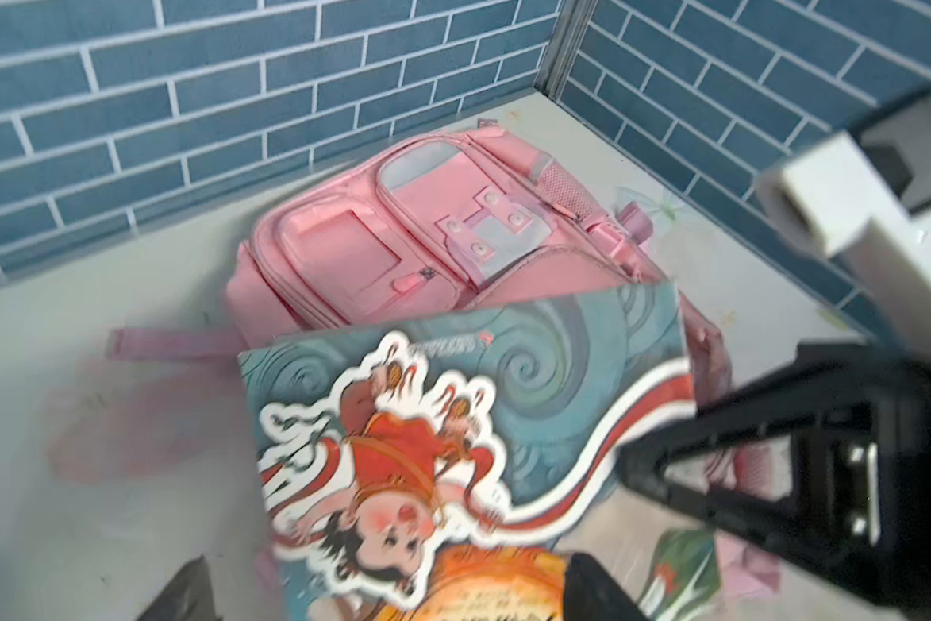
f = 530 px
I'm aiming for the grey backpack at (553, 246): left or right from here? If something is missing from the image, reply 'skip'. skip
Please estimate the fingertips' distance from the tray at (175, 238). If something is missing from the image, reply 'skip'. skip
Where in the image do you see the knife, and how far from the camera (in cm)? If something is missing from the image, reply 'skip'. skip
